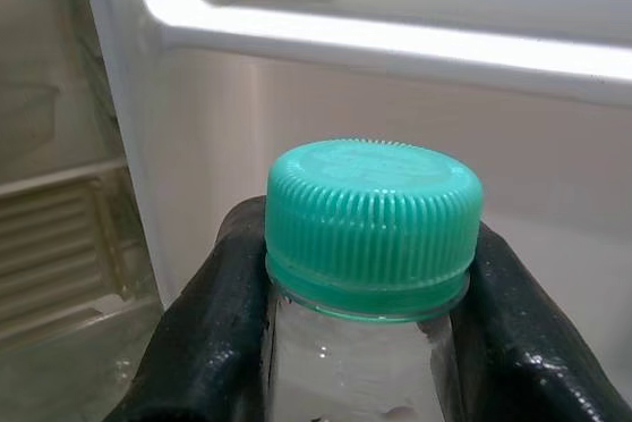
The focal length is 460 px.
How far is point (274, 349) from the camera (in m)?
0.068
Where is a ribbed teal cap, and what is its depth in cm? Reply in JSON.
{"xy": [373, 222], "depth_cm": 5.8}
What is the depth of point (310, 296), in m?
0.063
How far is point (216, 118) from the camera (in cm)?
23.2
